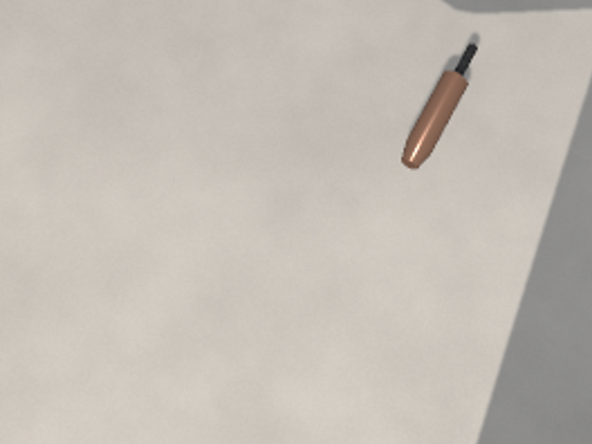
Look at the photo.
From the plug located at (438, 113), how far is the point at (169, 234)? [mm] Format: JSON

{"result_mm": 96}

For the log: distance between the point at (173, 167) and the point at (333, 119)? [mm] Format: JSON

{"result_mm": 55}

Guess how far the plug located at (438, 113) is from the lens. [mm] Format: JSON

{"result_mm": 393}

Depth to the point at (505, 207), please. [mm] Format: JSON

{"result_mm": 391}

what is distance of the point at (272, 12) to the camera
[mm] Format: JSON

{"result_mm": 418}

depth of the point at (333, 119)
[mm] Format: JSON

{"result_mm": 404}

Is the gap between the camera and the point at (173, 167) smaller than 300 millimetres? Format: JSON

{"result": false}

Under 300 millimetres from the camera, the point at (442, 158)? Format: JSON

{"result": false}

